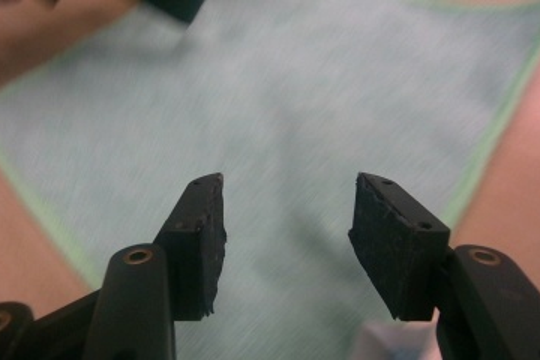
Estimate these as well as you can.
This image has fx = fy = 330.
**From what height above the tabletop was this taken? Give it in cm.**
Approx. 12.2 cm

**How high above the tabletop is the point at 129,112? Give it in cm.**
Approx. 0.0 cm

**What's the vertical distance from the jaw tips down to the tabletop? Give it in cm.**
Approx. 2.5 cm

